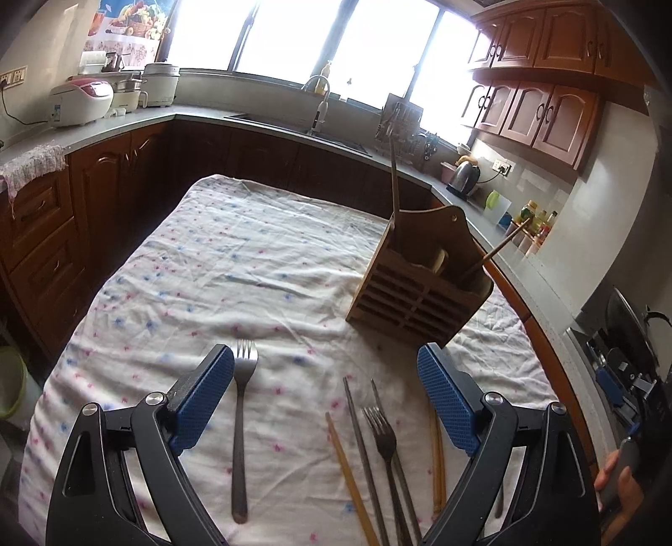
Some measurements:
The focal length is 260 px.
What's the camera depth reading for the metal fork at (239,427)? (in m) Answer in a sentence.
The range from the camera to the metal fork at (239,427) is 0.189 meters.
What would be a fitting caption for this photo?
A robotic gripper reaches over a cloth-covered table with scattered utensils in a kitchen.
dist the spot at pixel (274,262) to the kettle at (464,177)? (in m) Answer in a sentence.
In the real scene, the spot at pixel (274,262) and the kettle at (464,177) are separated by 1.357 meters, point to point.
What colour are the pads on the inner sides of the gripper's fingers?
The pads are blue.
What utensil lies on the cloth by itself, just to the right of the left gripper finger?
A fork
